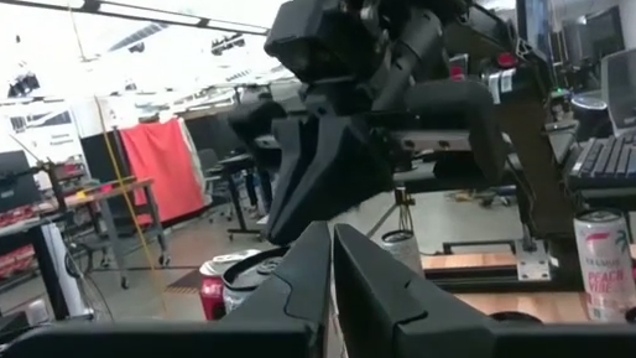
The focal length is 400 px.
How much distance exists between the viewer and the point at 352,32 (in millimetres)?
218

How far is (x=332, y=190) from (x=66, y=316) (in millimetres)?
3547

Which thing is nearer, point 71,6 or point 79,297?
point 71,6

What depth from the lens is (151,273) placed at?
13.278ft

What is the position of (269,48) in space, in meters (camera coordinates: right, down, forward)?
(-0.029, -0.077, 0.233)

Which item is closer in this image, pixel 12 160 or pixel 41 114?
pixel 12 160

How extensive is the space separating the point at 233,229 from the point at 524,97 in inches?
184.84

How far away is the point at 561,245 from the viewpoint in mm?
684

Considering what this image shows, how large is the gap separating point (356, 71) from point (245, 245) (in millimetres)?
4146

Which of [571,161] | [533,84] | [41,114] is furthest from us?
[41,114]

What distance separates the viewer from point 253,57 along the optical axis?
540.8 cm

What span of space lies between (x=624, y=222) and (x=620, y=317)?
5.06 inches

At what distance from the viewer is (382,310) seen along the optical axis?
0.065 meters

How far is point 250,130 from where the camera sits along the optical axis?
293 mm

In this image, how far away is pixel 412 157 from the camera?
0.778ft

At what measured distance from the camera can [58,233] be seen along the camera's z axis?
3.055 metres

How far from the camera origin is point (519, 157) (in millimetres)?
597

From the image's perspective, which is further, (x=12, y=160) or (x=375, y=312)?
(x=12, y=160)

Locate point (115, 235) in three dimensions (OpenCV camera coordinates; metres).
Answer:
(-2.064, 0.580, 3.968)

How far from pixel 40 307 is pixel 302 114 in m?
3.570

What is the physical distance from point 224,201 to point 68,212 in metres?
2.908

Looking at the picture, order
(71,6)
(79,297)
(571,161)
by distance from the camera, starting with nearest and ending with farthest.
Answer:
(571,161)
(71,6)
(79,297)

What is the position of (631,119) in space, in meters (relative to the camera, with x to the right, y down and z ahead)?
(2.260, -0.431, 3.001)
